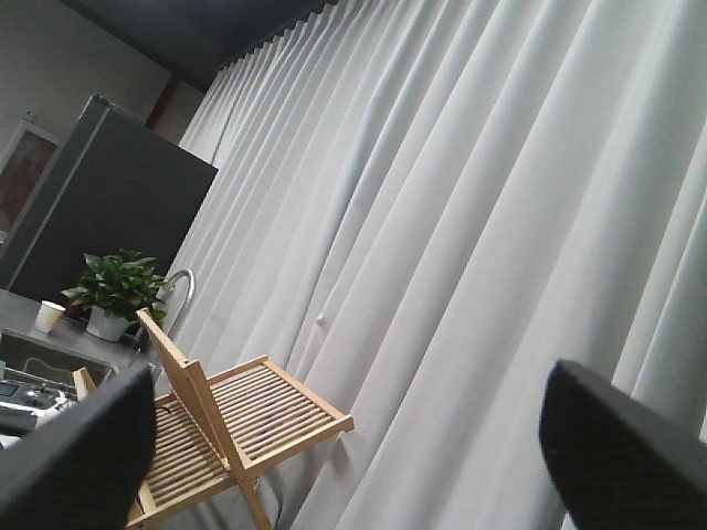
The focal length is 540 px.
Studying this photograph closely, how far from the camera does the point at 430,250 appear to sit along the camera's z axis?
1.029 metres

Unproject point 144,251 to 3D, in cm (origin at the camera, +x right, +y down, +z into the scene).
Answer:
(-101.3, -1.1, 257.8)

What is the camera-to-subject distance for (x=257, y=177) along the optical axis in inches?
85.84

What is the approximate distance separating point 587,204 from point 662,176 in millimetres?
103

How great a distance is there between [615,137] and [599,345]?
31.3 centimetres

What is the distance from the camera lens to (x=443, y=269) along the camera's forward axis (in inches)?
39.06

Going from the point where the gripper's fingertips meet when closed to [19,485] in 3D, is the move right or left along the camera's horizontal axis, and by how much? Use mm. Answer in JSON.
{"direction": "left", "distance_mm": 45}

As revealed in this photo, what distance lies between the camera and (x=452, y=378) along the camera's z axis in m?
0.877

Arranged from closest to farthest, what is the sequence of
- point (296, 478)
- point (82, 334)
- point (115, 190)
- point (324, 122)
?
1. point (296, 478)
2. point (324, 122)
3. point (82, 334)
4. point (115, 190)

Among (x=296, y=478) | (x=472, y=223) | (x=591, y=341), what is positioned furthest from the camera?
(x=296, y=478)

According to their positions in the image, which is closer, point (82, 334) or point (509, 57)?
point (509, 57)

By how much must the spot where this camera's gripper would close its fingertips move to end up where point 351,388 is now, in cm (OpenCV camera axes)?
(-1.2, 23.8, 96.7)

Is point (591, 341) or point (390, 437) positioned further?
point (390, 437)

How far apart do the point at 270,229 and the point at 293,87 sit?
0.740m

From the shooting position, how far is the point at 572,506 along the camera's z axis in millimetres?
94

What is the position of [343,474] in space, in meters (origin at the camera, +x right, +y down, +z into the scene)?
(-0.026, 0.397, 0.977)

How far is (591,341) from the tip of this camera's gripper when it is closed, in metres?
0.695

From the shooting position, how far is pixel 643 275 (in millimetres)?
735

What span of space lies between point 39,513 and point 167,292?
8.174 feet

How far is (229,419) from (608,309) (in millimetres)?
716

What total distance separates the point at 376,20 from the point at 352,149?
2.233 feet

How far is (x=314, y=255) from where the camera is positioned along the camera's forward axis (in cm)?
142.3

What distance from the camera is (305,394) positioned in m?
1.105

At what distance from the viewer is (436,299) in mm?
986

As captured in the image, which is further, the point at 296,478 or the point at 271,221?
the point at 271,221

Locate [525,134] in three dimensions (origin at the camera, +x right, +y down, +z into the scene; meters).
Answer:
(0.310, -0.221, 1.006)

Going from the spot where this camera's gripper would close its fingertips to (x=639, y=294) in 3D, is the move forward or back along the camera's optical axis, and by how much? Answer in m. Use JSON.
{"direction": "forward", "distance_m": 0.614}
